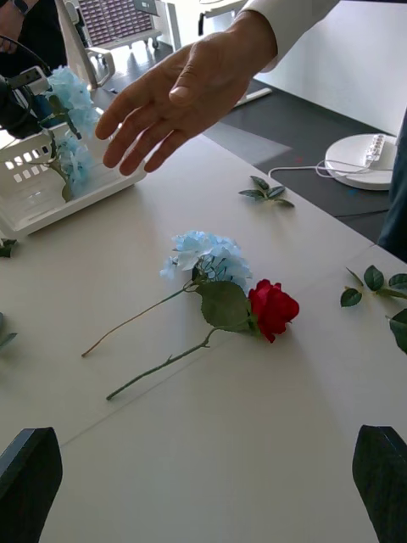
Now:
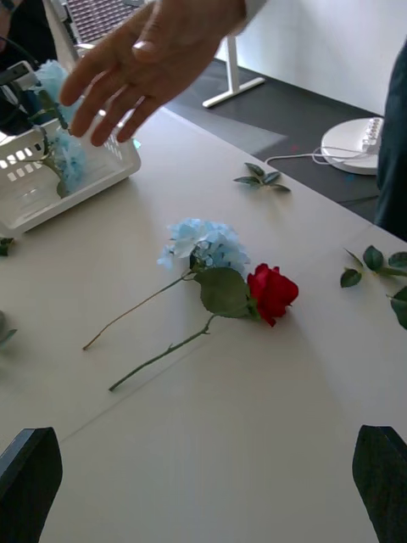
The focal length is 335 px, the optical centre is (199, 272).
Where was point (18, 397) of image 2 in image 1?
[14, 402]
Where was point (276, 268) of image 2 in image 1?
[278, 284]
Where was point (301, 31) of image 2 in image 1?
[309, 45]
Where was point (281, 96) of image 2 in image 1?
[287, 107]
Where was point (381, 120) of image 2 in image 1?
[384, 136]
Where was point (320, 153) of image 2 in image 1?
[323, 167]
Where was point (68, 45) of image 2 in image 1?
[79, 48]
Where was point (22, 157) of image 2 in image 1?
[29, 159]
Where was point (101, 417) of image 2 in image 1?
[97, 426]
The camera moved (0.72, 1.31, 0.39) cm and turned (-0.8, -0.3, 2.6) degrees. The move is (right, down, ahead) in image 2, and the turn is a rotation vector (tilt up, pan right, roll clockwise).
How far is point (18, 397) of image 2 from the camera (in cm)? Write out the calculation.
Match in image 1: (14, 402)
Lens distortion: small
Corrected for the turn = (14, 402) rotated by (0.8, 0.3, -2.6) degrees = (23, 404)
Parallax in y = 404 - 397 = 7 px, too small to triangulate
Depth by eye ≈ 51.4 cm
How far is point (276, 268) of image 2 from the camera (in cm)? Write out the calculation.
Match in image 1: (278, 284)
Lens distortion: small
Corrected for the turn = (278, 284) rotated by (0.8, 0.3, -2.6) degrees = (280, 276)
Parallax in y = 276 - 268 = 8 px, too small to triangulate
Depth by eye ≈ 52.0 cm
